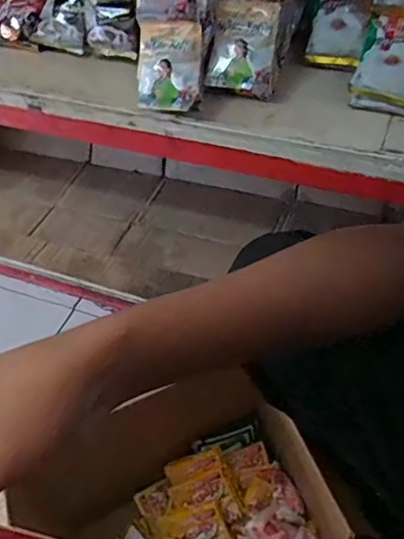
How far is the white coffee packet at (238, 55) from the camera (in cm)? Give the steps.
Opposite edges: (242, 0), (242, 94)
True span ≈ 12.1 cm
Apparent span = 94 - 0 = 94 px
Focal length ≈ 540 px
Depth = focal length × true span / apparent span = 540 × 12.1 / 94 = 69.5 cm
